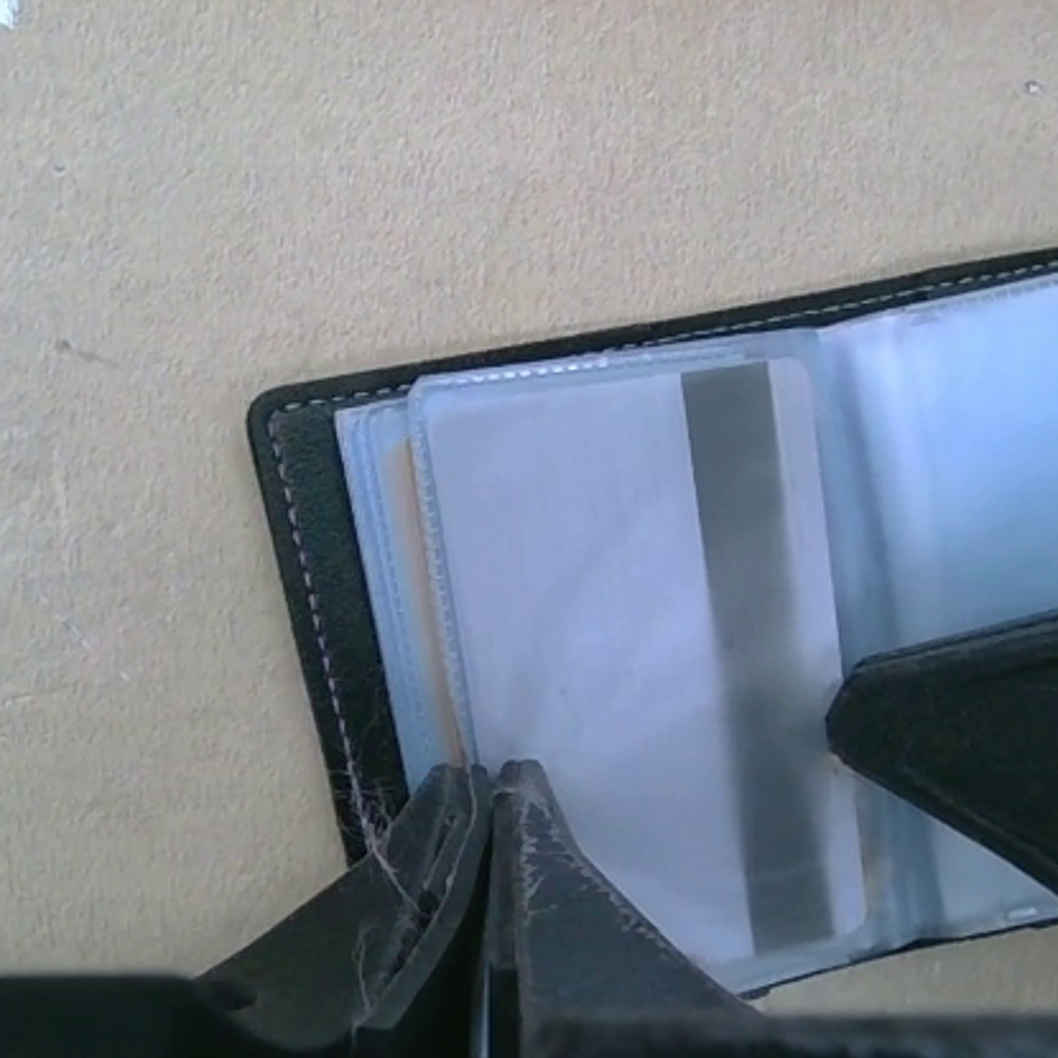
max dimension of the grey strip: 0.08 m.
distance camera to the grey strip: 0.15 m.
